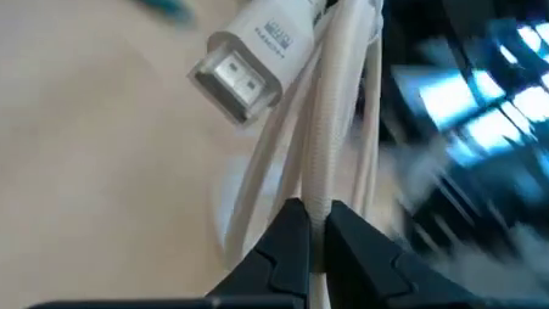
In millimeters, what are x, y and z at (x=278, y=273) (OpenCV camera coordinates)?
(1, 20, 66)

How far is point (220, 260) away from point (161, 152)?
103 mm

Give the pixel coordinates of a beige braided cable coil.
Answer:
(302, 153)

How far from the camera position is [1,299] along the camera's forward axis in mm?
216

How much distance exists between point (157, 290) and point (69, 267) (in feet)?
0.20

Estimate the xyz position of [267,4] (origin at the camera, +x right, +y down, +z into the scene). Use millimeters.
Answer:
(-2, -45, 117)

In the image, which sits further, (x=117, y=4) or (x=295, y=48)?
(x=117, y=4)

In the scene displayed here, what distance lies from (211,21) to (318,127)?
0.43m

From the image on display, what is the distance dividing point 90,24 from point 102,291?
228 millimetres

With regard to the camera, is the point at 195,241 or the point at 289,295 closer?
the point at 289,295

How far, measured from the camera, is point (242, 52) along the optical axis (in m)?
0.11

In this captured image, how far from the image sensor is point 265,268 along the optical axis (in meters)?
0.07

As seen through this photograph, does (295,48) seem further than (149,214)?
No

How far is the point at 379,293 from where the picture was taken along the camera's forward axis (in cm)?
6.1

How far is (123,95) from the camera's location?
1.094 feet

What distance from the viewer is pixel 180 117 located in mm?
368

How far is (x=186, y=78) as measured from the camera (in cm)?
40.1

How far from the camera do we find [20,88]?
0.894 ft
